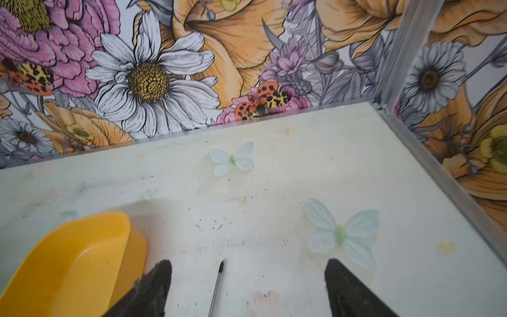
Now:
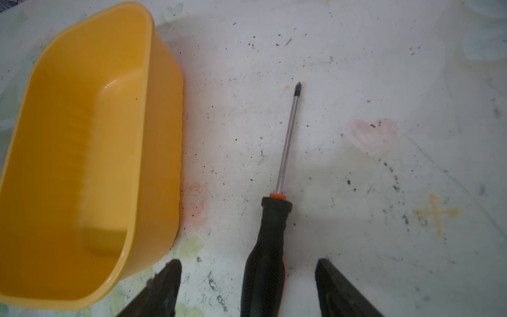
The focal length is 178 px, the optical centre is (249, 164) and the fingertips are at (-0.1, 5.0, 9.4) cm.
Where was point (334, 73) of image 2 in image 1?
[244, 254]
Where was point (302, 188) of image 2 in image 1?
out of view
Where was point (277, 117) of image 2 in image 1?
[208, 286]
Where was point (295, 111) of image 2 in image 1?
[218, 283]
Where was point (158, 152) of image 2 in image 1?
out of view
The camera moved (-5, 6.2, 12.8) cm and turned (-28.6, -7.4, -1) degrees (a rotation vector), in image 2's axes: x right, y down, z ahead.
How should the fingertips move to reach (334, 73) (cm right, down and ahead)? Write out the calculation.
In image 1: (244, 254)
Lens distortion: small, but non-square pixels can throw off triangulation
Estimated depth: about 16.6 cm
Right of the camera: about 8.0 cm
Down from the camera: about -8.0 cm
Offset = (right, down, depth) - fingertips = (8.0, -8.0, 16.6) - (-0.1, 5.0, 9.4) = (8.1, -13.0, 7.2) cm
Between the fingers? no
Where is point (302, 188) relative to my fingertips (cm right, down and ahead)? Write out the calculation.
In image 1: out of view, so can't triangulate
Estimated depth: about 15.3 cm
Right of the camera: about 4.6 cm
Down from the camera: about 1.9 cm
Offset = (right, down, depth) - fingertips = (4.6, 1.9, 15.3) - (-0.1, 5.0, 9.4) = (4.7, -3.1, 5.9) cm
Between the fingers? no
